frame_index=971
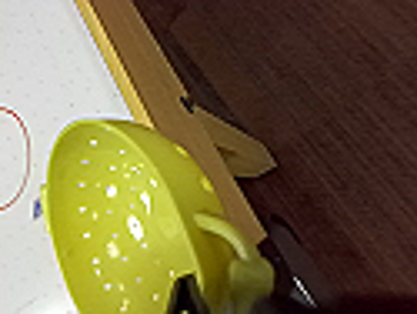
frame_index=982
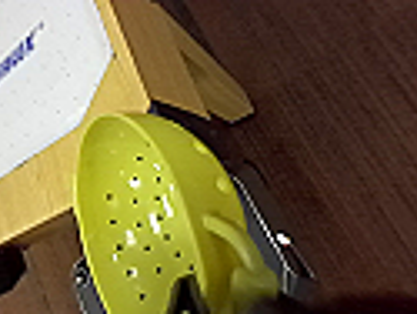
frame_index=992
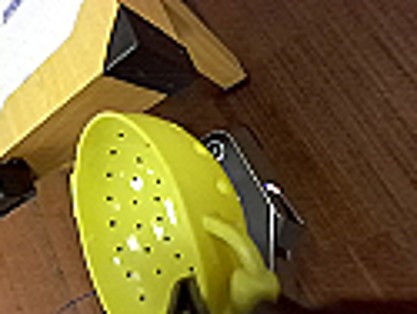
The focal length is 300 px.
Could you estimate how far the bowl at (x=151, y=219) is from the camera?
Looks like 212 mm.

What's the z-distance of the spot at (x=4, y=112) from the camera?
The spot at (x=4, y=112) sits about 372 mm away.

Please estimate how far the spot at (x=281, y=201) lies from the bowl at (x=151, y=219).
~599 mm

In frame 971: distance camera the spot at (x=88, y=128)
Looks like 163 mm.

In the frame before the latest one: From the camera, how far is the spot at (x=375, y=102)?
Roughly 861 mm from the viewpoint.

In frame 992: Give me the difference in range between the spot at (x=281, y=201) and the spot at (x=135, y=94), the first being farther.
About 381 mm.

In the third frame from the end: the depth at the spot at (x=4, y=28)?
I'd estimate 347 mm.

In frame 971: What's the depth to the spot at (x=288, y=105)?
953 mm.

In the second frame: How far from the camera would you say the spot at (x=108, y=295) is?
Its depth is about 202 mm.

